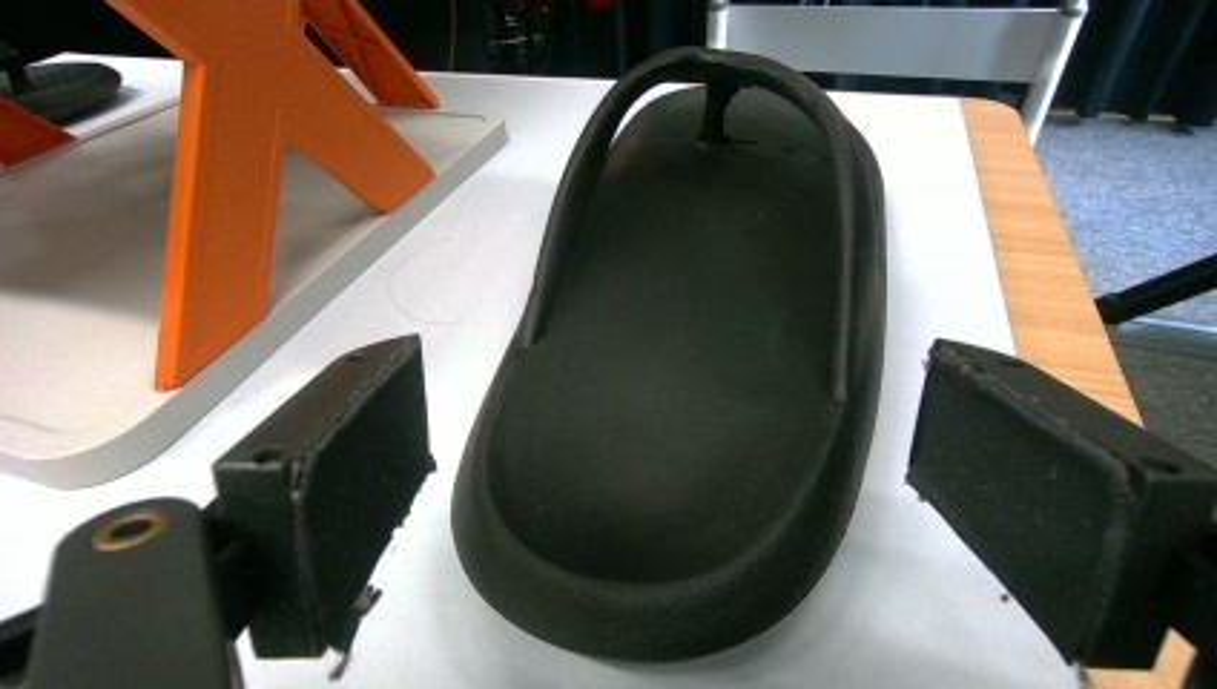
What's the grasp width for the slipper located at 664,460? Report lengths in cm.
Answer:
9.2
